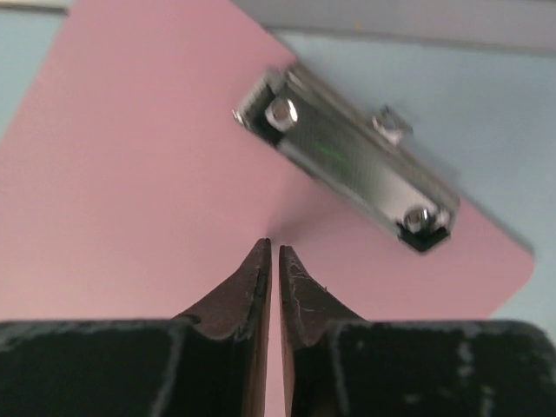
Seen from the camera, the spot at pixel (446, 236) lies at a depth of 15.6 centimeters.
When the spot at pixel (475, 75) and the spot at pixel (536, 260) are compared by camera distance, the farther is the spot at pixel (536, 260).
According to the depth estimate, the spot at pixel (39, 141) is 12.9 centimeters from the camera.
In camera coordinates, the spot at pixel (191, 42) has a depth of 12.4 centimeters.
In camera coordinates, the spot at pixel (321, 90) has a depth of 13.0 centimeters.
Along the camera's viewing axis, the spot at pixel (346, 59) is 13.5 centimeters out.
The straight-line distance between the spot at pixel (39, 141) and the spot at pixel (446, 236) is 16.0 centimeters.
